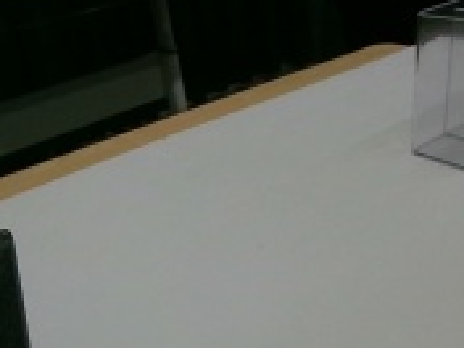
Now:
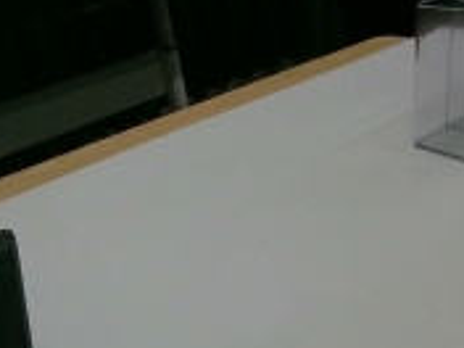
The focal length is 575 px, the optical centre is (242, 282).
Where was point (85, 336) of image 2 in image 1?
[83, 336]
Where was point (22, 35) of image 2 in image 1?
[22, 35]
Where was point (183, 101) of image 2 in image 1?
[182, 104]
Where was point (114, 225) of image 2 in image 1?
[113, 227]
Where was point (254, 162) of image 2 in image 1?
[253, 166]
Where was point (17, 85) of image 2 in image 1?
[16, 85]
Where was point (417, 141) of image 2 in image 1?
[416, 148]
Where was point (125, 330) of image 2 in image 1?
[123, 332]
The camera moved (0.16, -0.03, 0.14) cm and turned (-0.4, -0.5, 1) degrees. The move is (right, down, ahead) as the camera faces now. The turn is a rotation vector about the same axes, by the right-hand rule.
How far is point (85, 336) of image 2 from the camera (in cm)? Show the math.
Same point in image 1: (83, 336)
Lens distortion: small
Corrected for the turn = (83, 336) rotated by (0.4, 0.5, -1) degrees = (89, 335)
Disparity in x = 89 - 85 = 4 px, too small to triangulate
Estimated depth: about 31.1 cm
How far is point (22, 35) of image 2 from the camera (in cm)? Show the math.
Same point in image 1: (22, 35)
Lens distortion: small
Corrected for the turn = (22, 35) rotated by (0.4, 0.5, -1) degrees = (23, 35)
Disparity in x = 23 - 22 = 1 px, too small to triangulate
Estimated depth: about 190.9 cm
